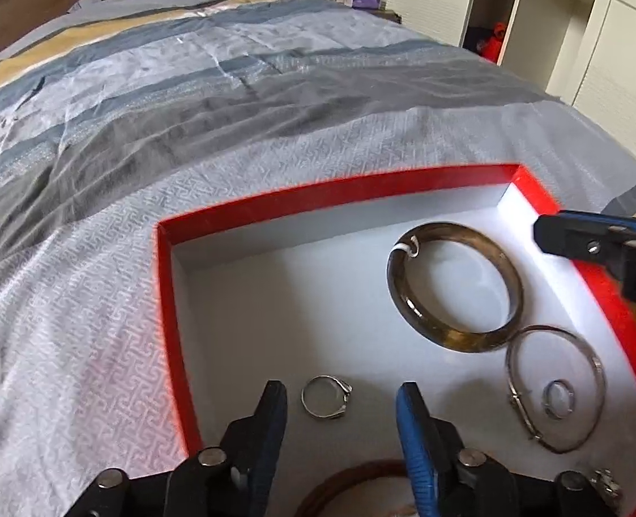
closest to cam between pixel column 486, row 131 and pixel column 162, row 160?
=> Pixel column 162, row 160.
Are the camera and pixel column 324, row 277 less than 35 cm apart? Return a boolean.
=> True
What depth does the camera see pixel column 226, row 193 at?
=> 20.8 cm.
